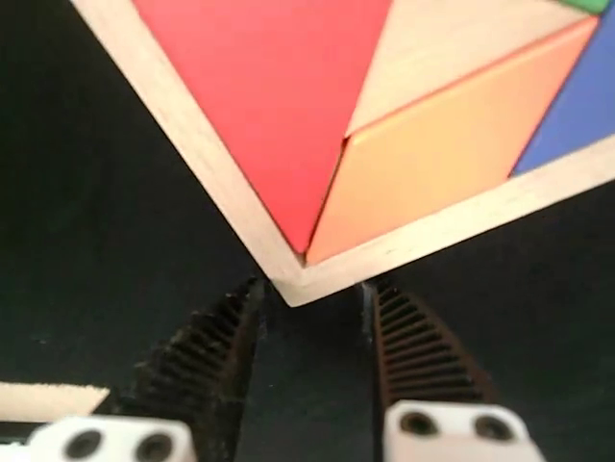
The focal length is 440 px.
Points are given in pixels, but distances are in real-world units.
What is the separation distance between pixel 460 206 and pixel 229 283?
0.226 ft

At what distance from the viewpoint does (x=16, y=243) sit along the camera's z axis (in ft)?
0.414

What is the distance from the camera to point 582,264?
0.398ft

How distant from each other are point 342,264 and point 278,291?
2.3 centimetres

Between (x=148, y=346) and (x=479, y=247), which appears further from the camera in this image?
(x=148, y=346)

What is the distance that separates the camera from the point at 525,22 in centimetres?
9.3

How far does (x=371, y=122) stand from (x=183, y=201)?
0.054 meters

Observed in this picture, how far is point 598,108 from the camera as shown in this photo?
9.9cm

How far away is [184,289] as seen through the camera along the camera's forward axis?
0.132 m

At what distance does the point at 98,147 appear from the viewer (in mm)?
111

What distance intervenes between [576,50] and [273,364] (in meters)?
0.121

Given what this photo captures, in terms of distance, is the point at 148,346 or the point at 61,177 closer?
the point at 61,177

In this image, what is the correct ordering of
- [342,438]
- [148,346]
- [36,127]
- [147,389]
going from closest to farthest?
[147,389], [36,127], [148,346], [342,438]

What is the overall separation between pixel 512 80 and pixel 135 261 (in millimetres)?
109

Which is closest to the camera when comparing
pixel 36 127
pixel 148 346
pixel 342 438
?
pixel 36 127

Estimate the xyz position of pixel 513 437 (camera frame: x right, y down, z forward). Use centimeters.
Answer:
(3.6, 3.6, 7.4)

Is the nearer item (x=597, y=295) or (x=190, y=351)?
(x=190, y=351)

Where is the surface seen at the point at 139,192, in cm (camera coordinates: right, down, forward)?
(-4.3, -0.9, 11.7)

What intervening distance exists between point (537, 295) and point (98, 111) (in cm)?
12.9

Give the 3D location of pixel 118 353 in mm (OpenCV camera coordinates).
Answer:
(-61, 43, 147)

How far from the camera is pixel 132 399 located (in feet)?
0.270

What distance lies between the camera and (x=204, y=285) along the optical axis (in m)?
0.131

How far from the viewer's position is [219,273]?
5.09 inches
